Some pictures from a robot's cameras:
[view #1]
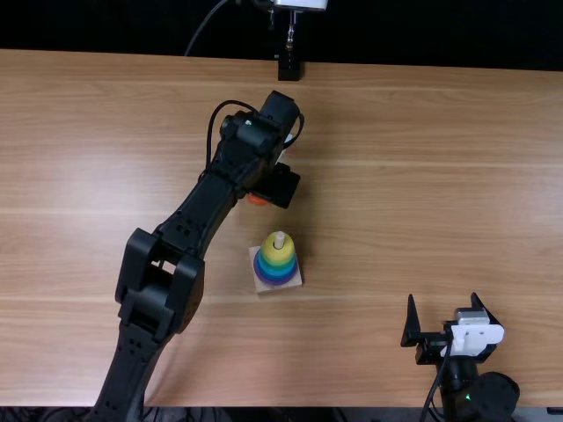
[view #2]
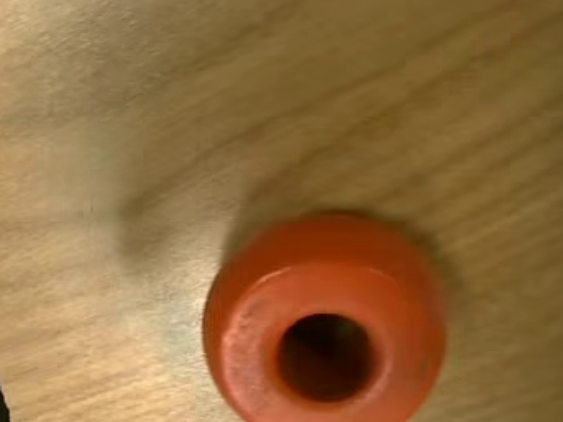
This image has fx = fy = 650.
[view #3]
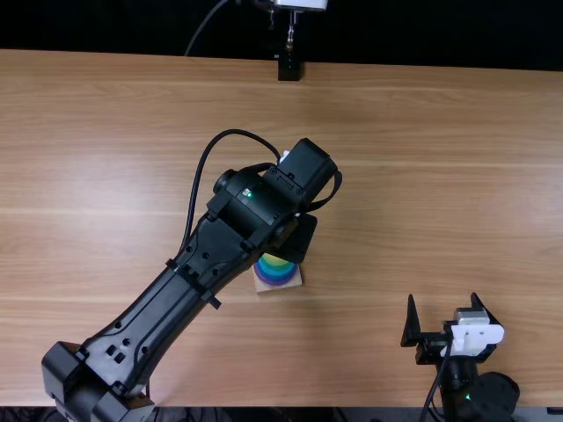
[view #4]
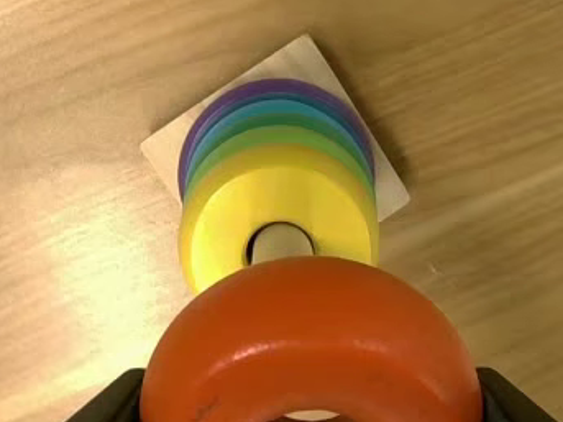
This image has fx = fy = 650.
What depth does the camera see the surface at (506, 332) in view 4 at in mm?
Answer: 309 mm
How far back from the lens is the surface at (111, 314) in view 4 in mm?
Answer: 302 mm
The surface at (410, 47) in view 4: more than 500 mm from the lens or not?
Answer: No
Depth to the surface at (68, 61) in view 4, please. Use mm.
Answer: 275 mm
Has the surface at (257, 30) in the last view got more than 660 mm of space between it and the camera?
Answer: No
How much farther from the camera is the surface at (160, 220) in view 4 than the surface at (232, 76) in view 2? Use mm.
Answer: 180 mm
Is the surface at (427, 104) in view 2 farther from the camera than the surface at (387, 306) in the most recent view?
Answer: Yes
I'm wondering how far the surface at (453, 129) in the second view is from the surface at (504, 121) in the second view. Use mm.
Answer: 9 mm
